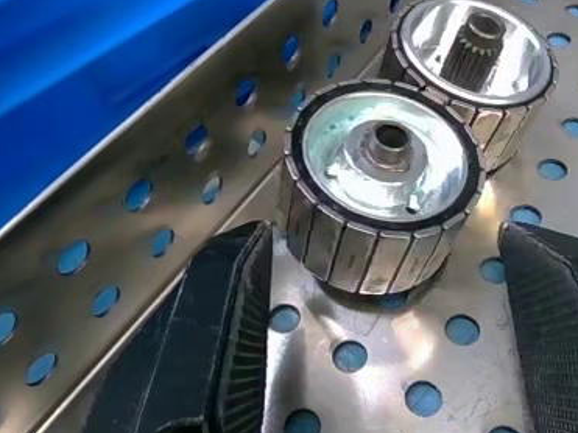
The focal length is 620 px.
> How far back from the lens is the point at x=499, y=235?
About 5 in.
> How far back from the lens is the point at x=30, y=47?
About 4 in.
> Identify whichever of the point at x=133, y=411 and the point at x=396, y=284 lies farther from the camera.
The point at x=396, y=284.
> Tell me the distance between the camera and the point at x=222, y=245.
About 4 in.
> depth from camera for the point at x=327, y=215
About 4 in.
